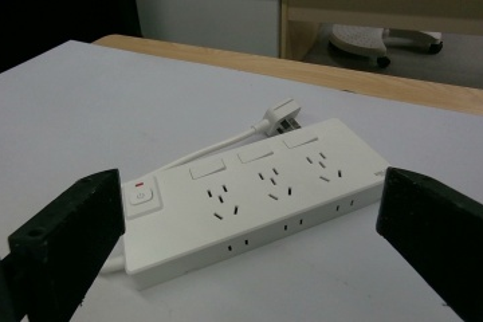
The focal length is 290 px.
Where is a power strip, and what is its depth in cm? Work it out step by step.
Position in the image: (230, 201)
Edges: (123, 239), (371, 150)
Apparent size = √((371 - 123)² + (239 - 150)²) = 263 px
True size ≈ 20.8 cm
Distance = focal length · true size / apparent size = 290 · 20.8 / 263 = 22.9 cm
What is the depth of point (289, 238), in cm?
22.1
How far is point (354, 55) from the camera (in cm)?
169.0
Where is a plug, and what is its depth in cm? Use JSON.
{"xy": [281, 113], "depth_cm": 28.4}
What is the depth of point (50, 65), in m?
0.523
